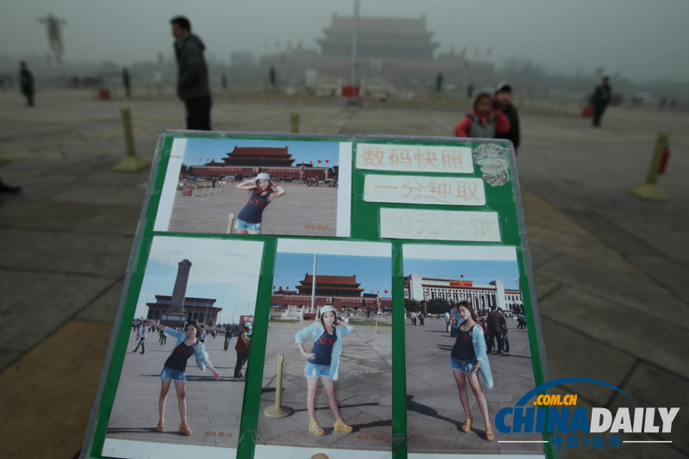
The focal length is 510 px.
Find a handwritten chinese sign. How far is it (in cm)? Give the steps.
Location: (415, 158)
Edge pixels: (356, 156), (472, 161)
Apparent size = √((472 - 356)² + (161 - 156)²) = 116 px
True size ≈ 10.7 cm
Depth = focal length · true size / apparent size = 510 · 10.7 / 116 = 47.0 cm
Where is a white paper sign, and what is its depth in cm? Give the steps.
Location: (425, 190)
Edge pixels: (363, 188), (484, 193)
Apparent size = √((484 - 363)² + (193 - 188)²) = 121 px
True size ≈ 10.9 cm
Depth = focal length · true size / apparent size = 510 · 10.9 / 121 = 45.9 cm
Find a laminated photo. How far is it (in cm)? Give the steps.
Location: (187, 351)
Edge pixels: (159, 456), (216, 239)
Apparent size = √((216 - 159)² + (456 - 239)²) = 224 px
True size ≈ 18.1 cm
Depth = focal length · true size / apparent size = 510 · 18.1 / 224 = 41.2 cm
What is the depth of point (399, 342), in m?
0.41
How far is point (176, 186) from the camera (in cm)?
45.8
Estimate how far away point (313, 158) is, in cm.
46.6
